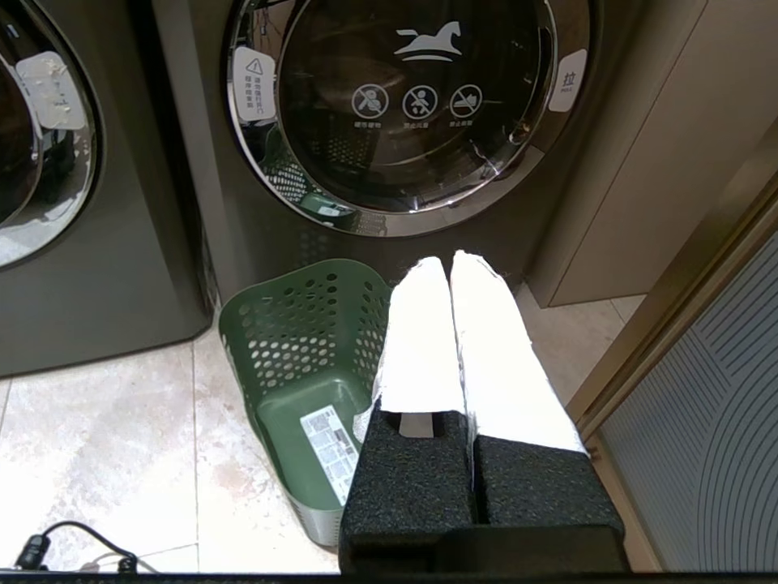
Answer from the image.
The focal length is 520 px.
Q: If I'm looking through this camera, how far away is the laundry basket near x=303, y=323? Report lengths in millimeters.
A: 940 millimeters.
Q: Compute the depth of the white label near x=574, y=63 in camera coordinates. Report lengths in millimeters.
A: That's 757 millimeters.
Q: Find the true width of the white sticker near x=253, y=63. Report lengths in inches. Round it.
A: roughly 2 inches
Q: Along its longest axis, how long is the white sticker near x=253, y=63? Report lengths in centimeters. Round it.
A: around 9 centimeters
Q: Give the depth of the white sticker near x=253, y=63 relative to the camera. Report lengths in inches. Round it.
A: About 26 inches.
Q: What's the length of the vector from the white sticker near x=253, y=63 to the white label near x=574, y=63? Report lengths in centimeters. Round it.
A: Around 45 centimeters.
